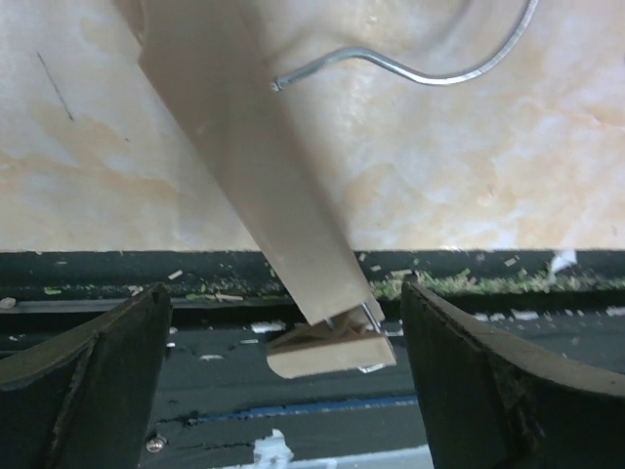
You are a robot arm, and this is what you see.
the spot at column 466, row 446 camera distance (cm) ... 10
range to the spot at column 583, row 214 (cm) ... 20
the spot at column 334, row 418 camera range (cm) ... 24
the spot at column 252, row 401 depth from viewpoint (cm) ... 22
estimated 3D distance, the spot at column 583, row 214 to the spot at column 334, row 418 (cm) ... 16
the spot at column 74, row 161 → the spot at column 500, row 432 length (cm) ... 14
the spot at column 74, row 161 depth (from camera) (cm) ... 13
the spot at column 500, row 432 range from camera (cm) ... 8
